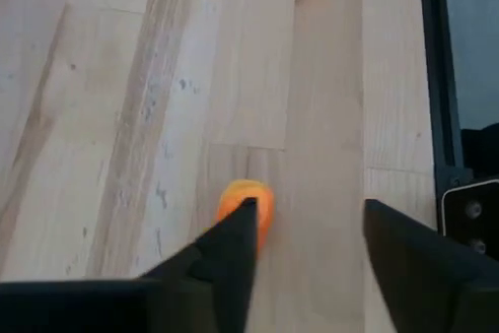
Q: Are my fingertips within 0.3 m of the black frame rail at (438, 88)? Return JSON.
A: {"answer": true}
